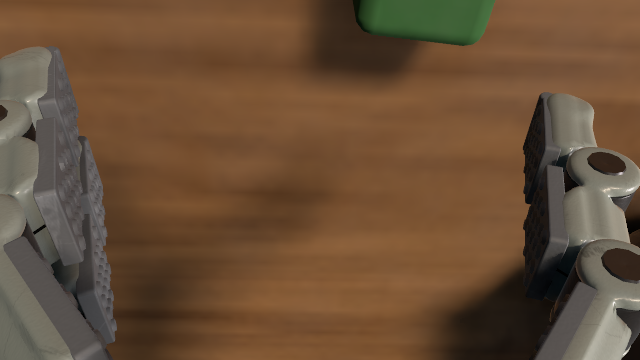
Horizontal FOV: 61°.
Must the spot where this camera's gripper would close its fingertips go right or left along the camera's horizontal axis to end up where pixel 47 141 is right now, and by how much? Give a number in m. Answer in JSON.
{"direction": "left", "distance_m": 0.048}

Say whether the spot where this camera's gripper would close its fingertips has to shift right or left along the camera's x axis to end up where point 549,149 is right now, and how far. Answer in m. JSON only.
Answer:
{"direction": "right", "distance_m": 0.055}

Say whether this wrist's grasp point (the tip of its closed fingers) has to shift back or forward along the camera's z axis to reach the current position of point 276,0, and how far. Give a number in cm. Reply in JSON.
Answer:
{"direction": "forward", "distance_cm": 12.1}

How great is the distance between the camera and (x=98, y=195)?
0.14 metres

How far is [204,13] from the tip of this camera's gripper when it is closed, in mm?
152

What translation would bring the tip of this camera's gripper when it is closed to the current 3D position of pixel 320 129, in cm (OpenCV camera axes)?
(0.3, -1.4, 17.0)

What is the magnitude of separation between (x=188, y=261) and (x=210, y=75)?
0.15 m

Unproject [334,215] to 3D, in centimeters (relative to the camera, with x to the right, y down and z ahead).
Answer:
(1.0, 2.4, 35.9)

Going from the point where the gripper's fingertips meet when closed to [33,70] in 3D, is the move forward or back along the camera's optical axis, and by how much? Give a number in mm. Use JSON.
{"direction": "back", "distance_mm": 28}

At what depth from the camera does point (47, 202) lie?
0.09 m

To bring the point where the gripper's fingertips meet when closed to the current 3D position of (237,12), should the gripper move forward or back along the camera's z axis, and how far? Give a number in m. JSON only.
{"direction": "forward", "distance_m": 0.125}

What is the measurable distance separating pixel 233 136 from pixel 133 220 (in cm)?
9.9

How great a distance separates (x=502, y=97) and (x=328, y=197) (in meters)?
0.12

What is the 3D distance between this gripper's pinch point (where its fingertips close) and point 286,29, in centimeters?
14.5

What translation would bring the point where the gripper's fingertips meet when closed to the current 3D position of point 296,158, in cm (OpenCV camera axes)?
(-1.2, 0.3, 18.3)

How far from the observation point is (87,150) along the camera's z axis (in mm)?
143

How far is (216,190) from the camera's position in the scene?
344 millimetres

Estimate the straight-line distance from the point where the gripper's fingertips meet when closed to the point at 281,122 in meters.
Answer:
0.17

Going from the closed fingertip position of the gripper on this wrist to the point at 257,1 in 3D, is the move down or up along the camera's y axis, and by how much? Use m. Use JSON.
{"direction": "up", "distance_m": 0.072}

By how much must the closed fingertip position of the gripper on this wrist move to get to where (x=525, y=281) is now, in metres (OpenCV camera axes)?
(0.045, 0.036, -0.033)
